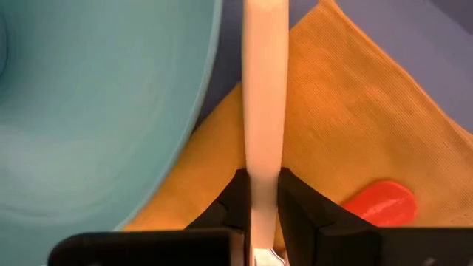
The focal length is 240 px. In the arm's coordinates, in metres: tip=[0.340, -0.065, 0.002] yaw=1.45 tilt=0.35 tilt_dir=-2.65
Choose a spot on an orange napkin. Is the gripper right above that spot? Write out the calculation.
Orange napkin: pixel (355, 133)
Where the gripper would land: (260, 177)
Offset right in the image ≈ 0.041 m
Offset up in the image ≈ 0.021 m
Image right, in the arm's axes = (cos(yaw), sin(yaw)) = (cos(1.45), sin(1.45)) = (0.121, 0.993)
Image up, in the arm's axes = (-sin(yaw), cos(yaw)) = (-0.993, 0.121)
Move = offset right × image right + offset up × image up = 0.041 × (0.121, 0.993) + 0.021 × (-0.993, 0.121) = (-0.016, 0.043) m
Goal = tip + move = (0.340, -0.065) + (-0.016, 0.043) = (0.324, -0.022) m
Length of the move = √((-0.016)² + 0.043²) = 0.046 m
Lined up (within 0.02 m)? 0.046 ≥ 0.02, so no
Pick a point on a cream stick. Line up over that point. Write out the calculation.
Cream stick: pixel (265, 89)
Where the gripper would land: (260, 177)
Offset right in the image ≈ 0.003 m
Offset up in the image ≈ 0.039 m
Image right, in the arm's axes = (cos(yaw), sin(yaw)) = (cos(1.45), sin(1.45)) = (0.121, 0.993)
Image up, in the arm's axes = (-sin(yaw), cos(yaw)) = (-0.993, 0.121)
Move = offset right × image right + offset up × image up = 0.003 × (0.121, 0.993) + 0.039 × (-0.993, 0.121) = (-0.038, 0.008) m
Goal = tip + move = (0.340, -0.065) + (-0.038, 0.008) = (0.302, -0.057) m
Length of the move = √((-0.038)² + 0.008²) = 0.039 m
Lined up before the move (within 0.02 m)? 0.039 ≥ 0.02, so no
